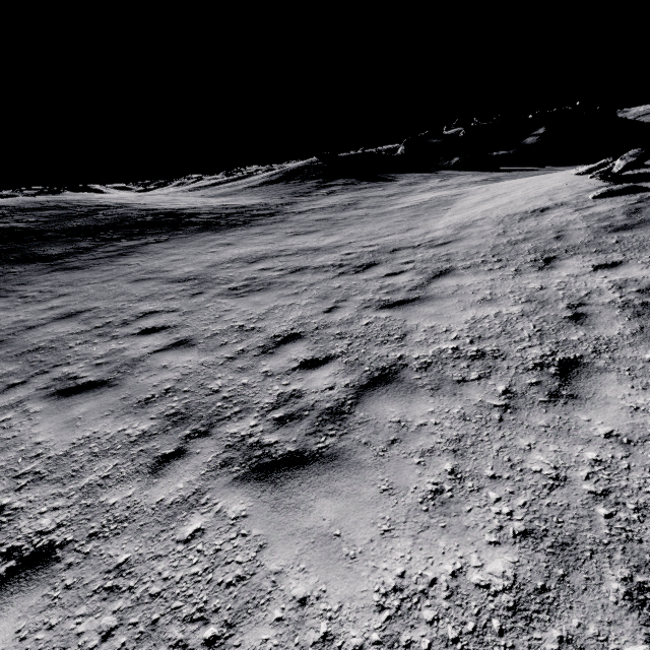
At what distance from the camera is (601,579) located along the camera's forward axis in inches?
82.9

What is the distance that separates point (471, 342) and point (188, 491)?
4049 millimetres

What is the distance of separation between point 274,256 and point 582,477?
10.1m

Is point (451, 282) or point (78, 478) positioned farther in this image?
point (451, 282)

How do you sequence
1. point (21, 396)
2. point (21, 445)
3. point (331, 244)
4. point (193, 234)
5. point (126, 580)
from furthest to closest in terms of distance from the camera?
point (193, 234)
point (331, 244)
point (21, 396)
point (21, 445)
point (126, 580)

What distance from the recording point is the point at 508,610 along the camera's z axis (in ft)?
6.69

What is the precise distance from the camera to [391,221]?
1368 centimetres

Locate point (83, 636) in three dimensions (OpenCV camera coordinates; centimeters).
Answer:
(-169, 219, 228)

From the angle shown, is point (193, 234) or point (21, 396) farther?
point (193, 234)

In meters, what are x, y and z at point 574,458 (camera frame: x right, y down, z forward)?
(2.22, 1.19, 2.89)

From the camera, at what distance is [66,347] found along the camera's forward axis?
264 inches

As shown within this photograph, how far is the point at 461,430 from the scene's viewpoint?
3.39 m

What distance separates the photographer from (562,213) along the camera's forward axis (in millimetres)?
9164

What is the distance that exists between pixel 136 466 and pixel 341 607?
107 inches

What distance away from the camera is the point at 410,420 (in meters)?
3.63

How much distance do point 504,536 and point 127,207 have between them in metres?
25.9

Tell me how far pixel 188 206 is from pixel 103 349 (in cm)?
1775

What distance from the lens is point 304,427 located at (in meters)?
3.86

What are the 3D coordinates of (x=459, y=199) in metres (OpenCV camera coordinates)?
(6.44, -6.01, 15.56)

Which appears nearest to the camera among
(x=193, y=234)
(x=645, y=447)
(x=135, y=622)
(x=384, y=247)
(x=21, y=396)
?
(x=135, y=622)

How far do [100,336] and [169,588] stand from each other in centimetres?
609

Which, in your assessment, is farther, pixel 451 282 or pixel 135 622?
pixel 451 282

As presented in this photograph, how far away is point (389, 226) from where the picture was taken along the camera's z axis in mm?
12930
